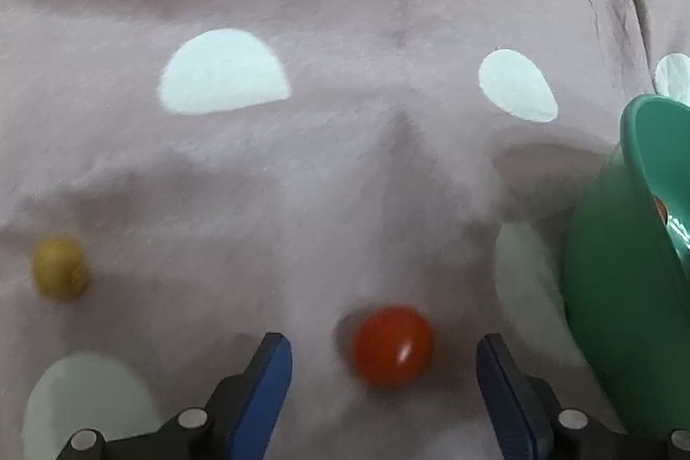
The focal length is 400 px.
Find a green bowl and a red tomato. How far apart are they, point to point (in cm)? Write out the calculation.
Green bowl: at (645, 331), depth ~ 10.0 cm
Red tomato: at (394, 337), depth ~ 12.4 cm
Offset in the image plane ~ 7.7 cm
Depth offset = 12.4 - 10.0 = 2.4 cm
Straight-line distance = sqrt(offset in the image plane**2 + depth offset**2) = sqrt(7.7**2 + 2.4**2) = 8.1 cm
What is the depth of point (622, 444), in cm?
6.7
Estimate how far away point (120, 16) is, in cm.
13.7
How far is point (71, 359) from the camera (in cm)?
11.2
